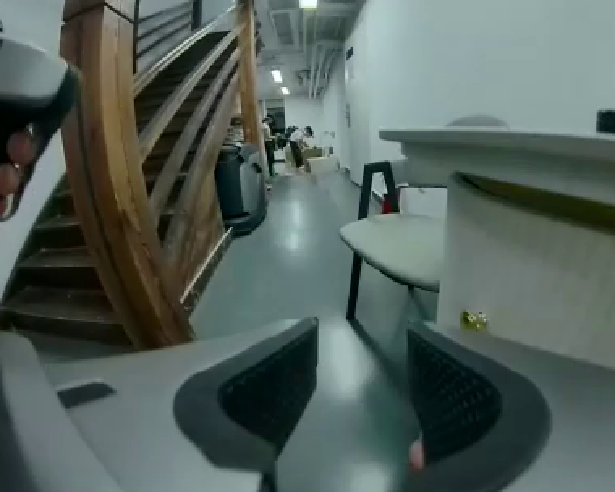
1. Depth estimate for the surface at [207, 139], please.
1.524 m.
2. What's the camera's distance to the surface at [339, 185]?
3.348 m.
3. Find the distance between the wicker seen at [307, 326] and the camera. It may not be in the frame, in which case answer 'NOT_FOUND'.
NOT_FOUND
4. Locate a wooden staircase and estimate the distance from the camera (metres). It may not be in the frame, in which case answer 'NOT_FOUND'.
[139, 178], 0.664 m
